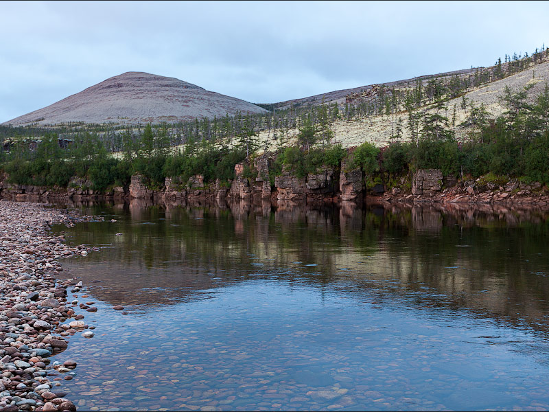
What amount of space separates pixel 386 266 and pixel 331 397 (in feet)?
47.9

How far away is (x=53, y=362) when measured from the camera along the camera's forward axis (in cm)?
1126

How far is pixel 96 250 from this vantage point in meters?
29.7

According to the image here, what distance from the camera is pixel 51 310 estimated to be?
49.8ft

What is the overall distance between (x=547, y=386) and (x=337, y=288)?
379 inches

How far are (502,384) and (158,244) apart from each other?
1044 inches

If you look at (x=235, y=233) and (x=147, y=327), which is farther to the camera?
(x=235, y=233)

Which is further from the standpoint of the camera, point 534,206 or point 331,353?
point 534,206

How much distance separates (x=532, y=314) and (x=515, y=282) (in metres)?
4.91

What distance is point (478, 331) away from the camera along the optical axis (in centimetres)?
1305

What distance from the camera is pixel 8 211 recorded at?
6646 centimetres

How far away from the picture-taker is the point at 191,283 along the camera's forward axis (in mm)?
20190

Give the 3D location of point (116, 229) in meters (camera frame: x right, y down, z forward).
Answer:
(-14.11, 2.12, 43.29)

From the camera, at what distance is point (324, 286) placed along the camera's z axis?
19.2 metres

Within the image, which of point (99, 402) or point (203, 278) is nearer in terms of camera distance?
point (99, 402)

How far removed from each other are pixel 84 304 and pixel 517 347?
521 inches

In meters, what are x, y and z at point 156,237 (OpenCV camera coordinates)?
(-9.11, 2.41, 37.25)

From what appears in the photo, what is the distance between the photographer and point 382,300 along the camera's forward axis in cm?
1669

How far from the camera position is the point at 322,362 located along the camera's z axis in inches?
437

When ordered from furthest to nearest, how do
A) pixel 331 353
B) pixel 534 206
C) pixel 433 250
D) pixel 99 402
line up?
pixel 534 206
pixel 433 250
pixel 331 353
pixel 99 402

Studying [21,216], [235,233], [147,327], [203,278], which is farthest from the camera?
[21,216]

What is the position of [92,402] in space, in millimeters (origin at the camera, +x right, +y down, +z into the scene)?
(-3492, 3786, 9343)

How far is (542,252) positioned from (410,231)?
1367cm
